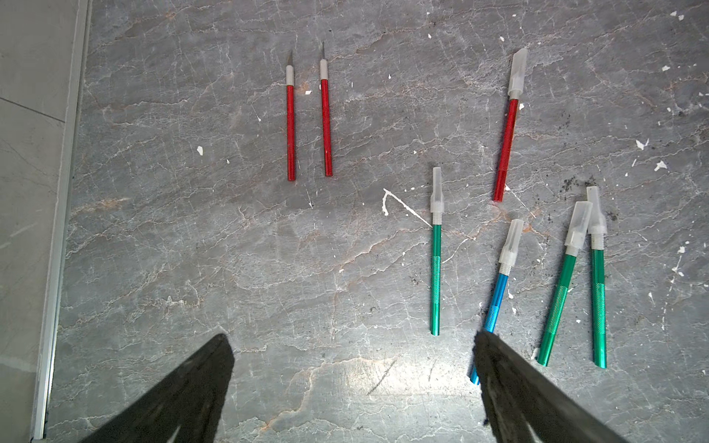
the translucent protective cap at column 515, row 89 approach depth from fingertips (metres):
0.196
the translucent protective cap at column 515, row 89 left/right of gripper:
right
